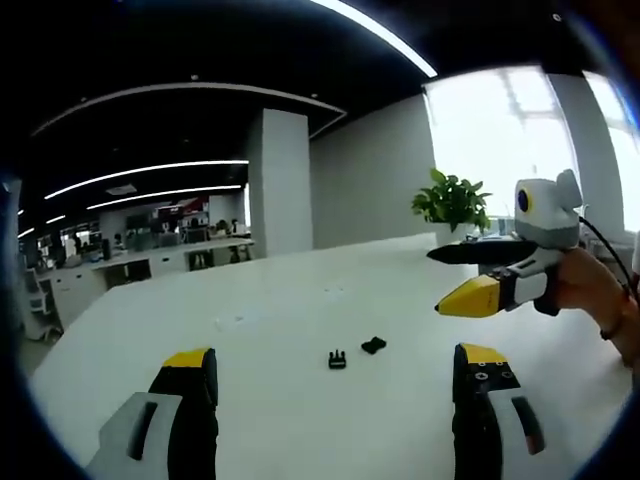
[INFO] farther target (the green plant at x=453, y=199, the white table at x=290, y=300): green plant
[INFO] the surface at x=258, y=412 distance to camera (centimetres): 13.6
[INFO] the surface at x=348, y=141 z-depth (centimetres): 326.0
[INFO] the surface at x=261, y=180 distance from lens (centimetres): 245.6
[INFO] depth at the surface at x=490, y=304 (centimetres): 10.2
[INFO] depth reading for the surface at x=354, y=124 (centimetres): 310.6
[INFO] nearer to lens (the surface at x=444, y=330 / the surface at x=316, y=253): surface at x=444, y=330
